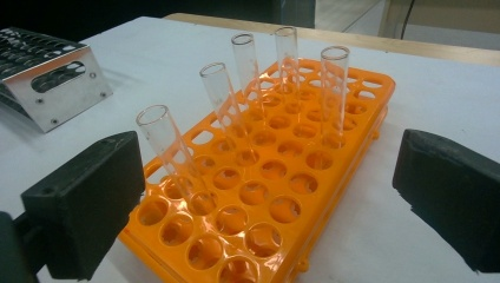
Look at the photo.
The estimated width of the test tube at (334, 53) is 1.3 centimeters.
